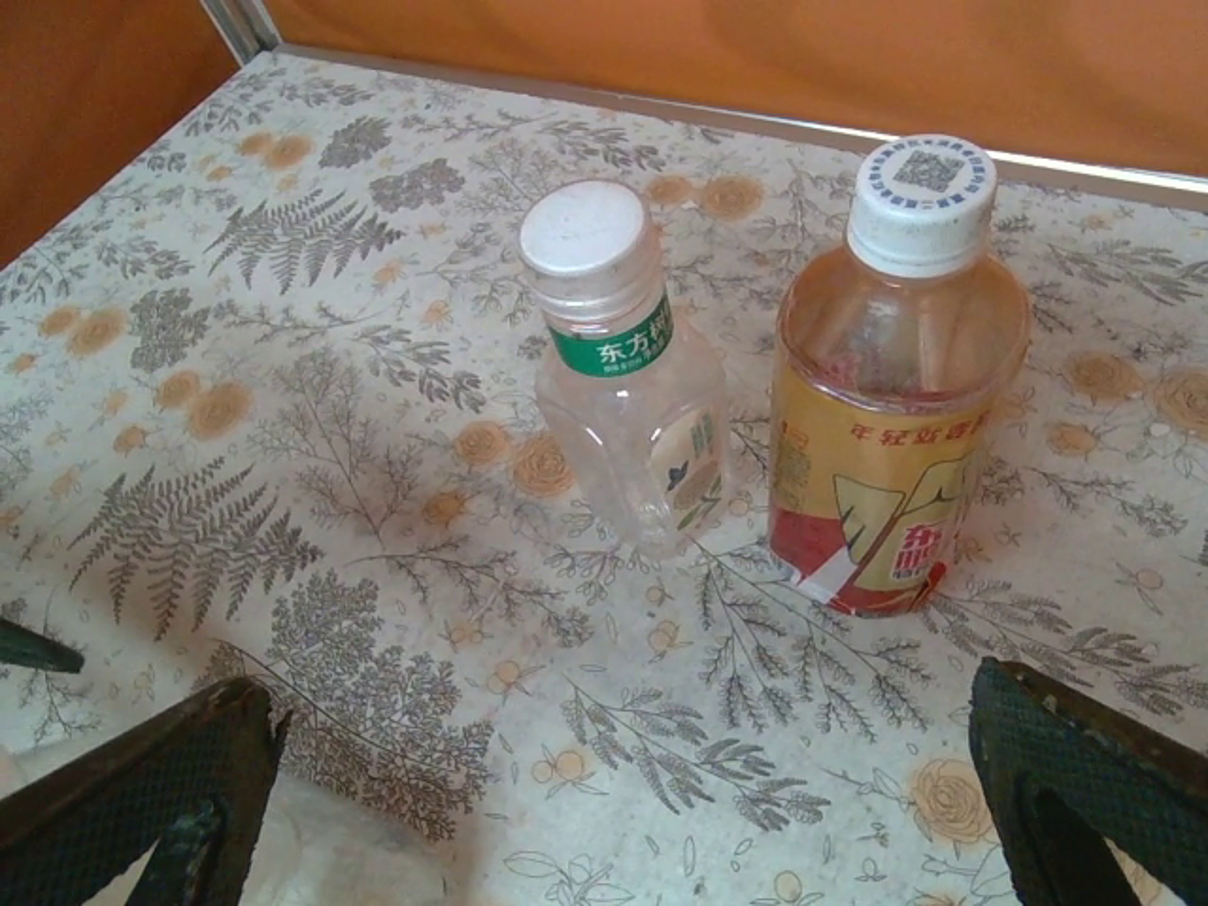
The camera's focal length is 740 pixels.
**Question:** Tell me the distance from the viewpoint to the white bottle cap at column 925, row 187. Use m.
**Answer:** The distance from the camera to the white bottle cap at column 925, row 187 is 0.156 metres.

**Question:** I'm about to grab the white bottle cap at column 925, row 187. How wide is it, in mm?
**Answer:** A gripper closing on the white bottle cap at column 925, row 187 needs an opening of about 29 millimetres.

